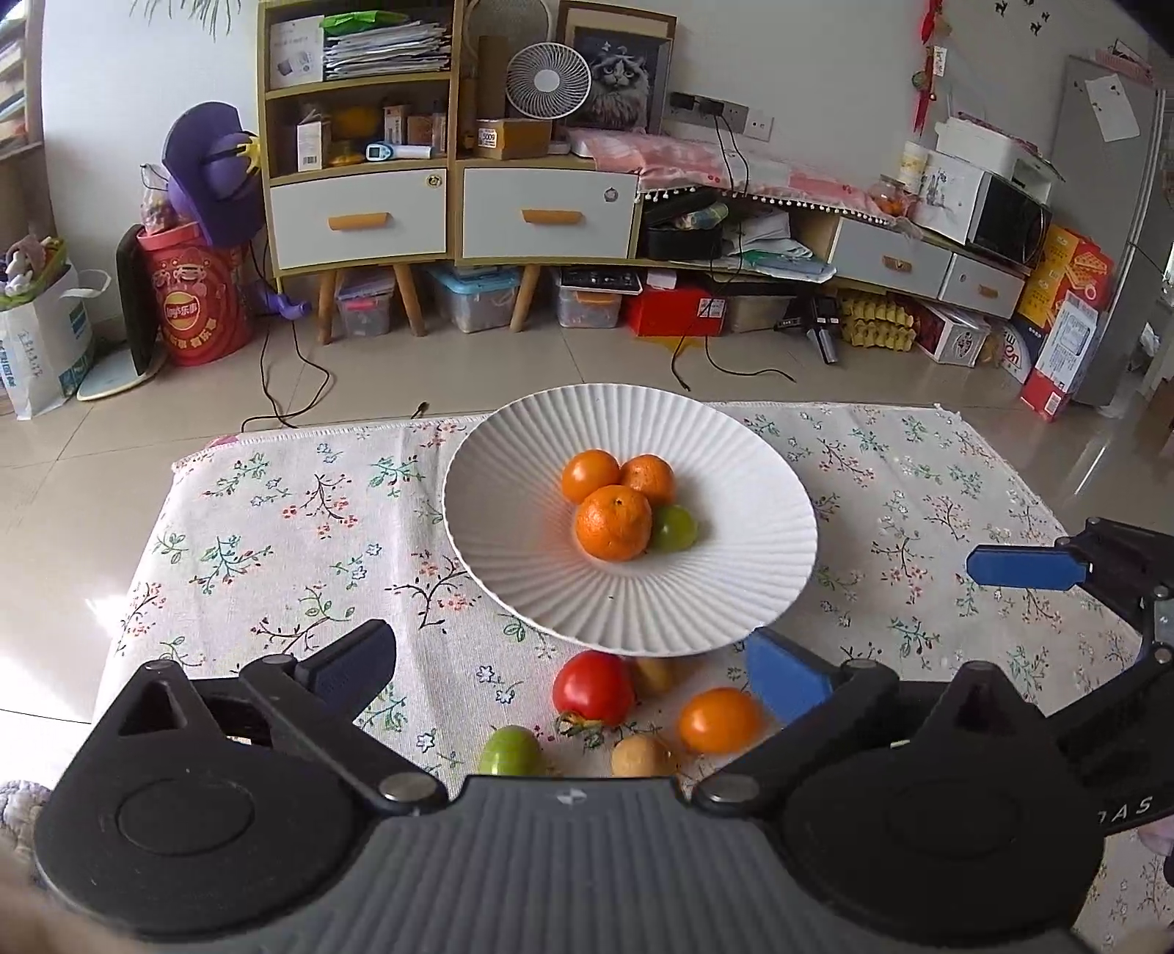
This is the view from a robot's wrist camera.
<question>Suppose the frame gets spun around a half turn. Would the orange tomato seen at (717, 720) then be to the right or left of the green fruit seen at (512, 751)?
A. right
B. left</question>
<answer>B</answer>
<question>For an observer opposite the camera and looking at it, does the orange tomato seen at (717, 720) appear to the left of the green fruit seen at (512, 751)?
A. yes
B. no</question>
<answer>A</answer>
